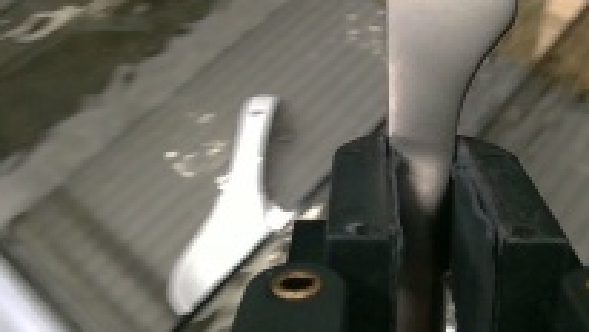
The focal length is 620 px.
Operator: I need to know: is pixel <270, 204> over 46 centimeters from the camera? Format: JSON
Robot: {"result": false}
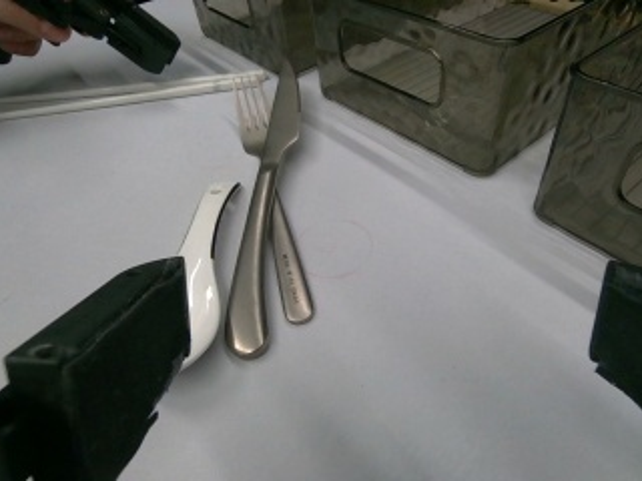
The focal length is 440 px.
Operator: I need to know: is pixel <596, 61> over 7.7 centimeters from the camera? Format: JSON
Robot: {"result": true}
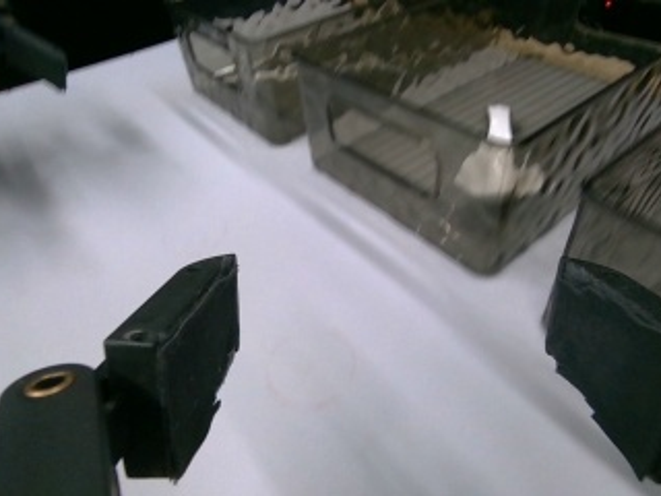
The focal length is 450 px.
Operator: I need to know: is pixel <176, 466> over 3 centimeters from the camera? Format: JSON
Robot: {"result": true}
